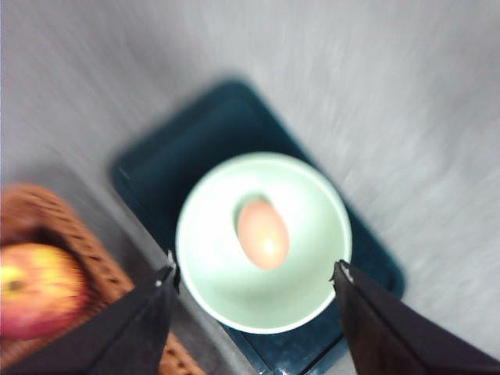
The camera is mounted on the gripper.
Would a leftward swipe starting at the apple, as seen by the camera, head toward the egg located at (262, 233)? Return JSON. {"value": "no"}
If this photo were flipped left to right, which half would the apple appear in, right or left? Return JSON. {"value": "right"}
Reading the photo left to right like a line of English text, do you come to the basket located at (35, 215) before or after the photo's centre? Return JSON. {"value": "before"}
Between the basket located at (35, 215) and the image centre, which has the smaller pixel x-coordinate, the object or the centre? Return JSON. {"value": "the object"}
